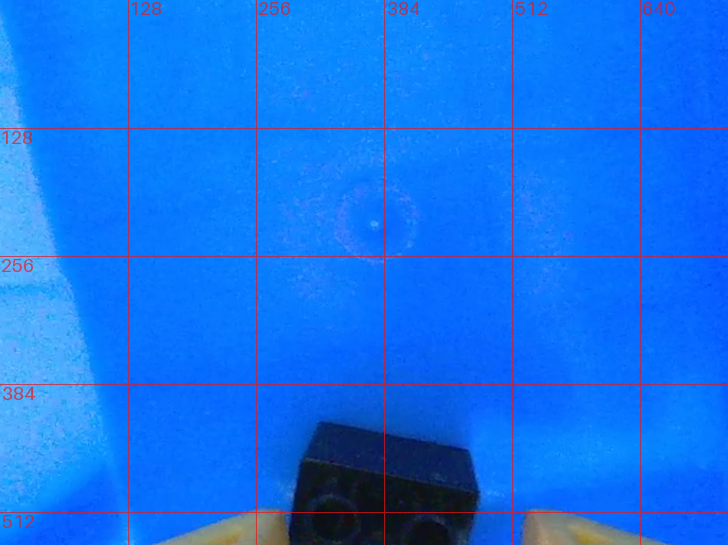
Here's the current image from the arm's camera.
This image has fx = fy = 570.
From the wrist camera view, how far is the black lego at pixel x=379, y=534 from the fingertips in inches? 0.2
